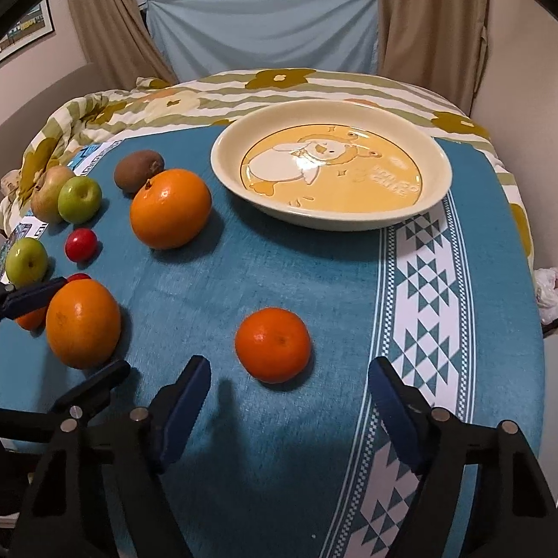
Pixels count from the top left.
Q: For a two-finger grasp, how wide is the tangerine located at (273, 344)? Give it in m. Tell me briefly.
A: About 0.036m.
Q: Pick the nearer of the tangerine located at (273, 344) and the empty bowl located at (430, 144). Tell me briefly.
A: The tangerine, by the look of it.
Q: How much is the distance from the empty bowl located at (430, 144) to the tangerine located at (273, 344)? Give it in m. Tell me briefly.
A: About 0.222m apart.
